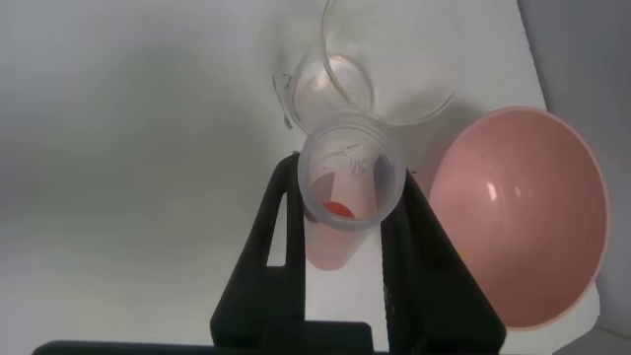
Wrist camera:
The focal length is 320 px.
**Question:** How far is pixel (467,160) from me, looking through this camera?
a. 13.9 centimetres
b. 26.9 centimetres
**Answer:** b

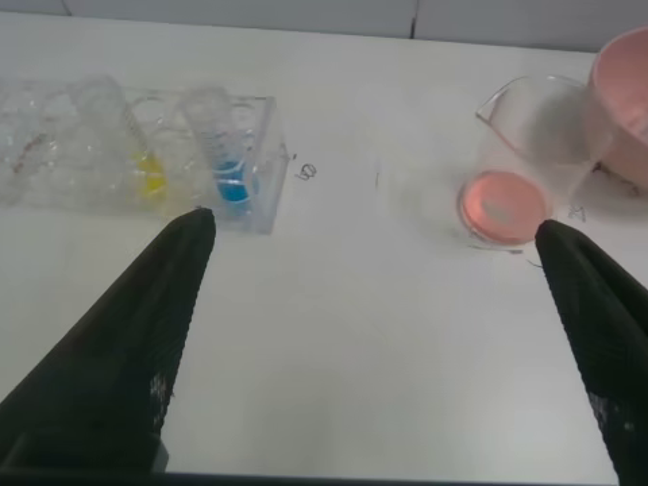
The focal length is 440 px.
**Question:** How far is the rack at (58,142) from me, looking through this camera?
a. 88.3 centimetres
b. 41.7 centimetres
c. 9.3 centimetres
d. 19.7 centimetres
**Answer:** b

